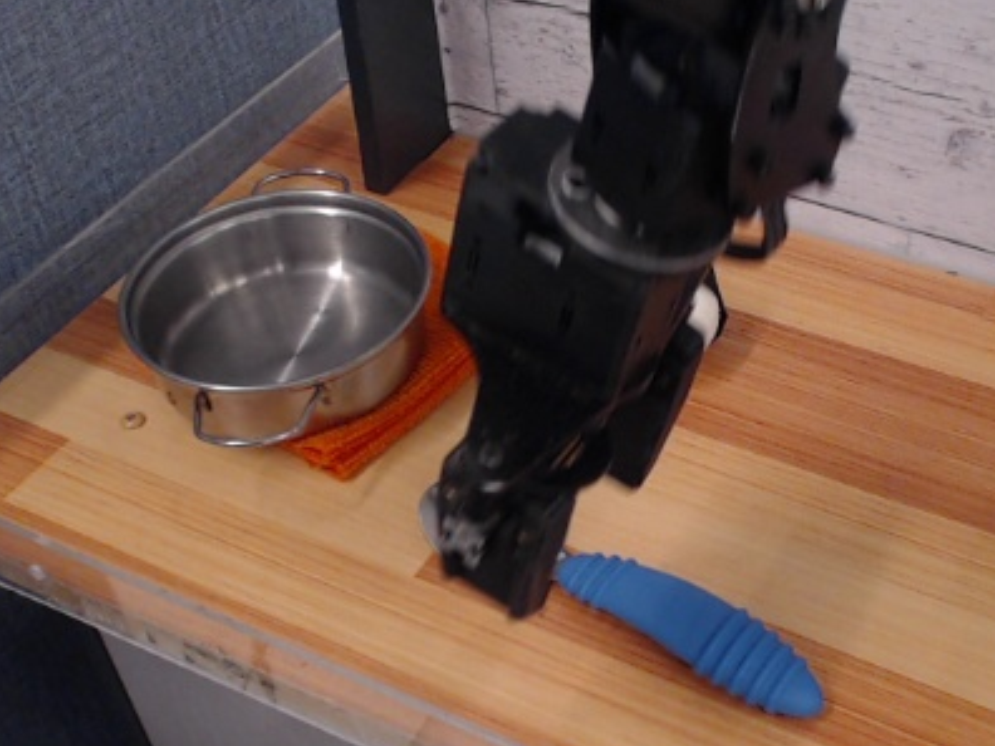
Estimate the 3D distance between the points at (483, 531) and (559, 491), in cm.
2.0
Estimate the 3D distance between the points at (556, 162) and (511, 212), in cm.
1.4
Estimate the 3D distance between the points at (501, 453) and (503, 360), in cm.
2.8
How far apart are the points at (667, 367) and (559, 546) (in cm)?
5.8
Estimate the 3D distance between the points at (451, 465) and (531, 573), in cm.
3.2
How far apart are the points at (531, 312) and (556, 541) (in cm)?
5.2
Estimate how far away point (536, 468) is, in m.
0.335
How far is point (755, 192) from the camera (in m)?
0.302
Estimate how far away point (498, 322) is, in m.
0.340
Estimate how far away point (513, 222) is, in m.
0.320
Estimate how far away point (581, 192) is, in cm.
31.2
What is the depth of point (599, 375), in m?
0.335
